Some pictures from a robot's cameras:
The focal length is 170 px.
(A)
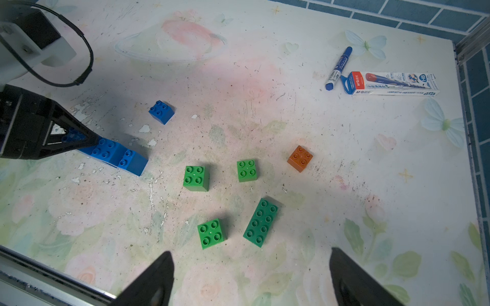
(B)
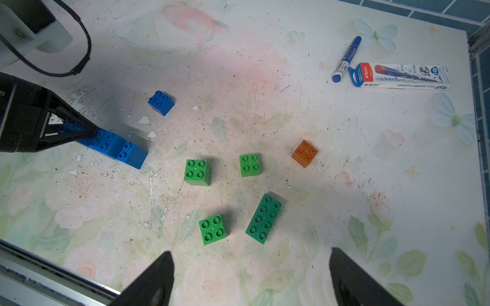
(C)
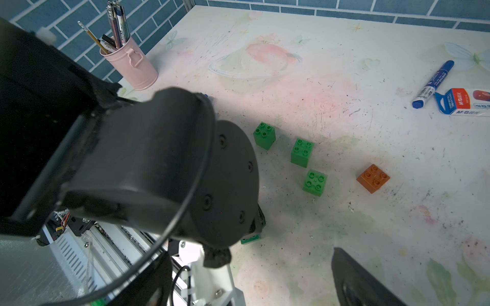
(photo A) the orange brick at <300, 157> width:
31 millimeters.
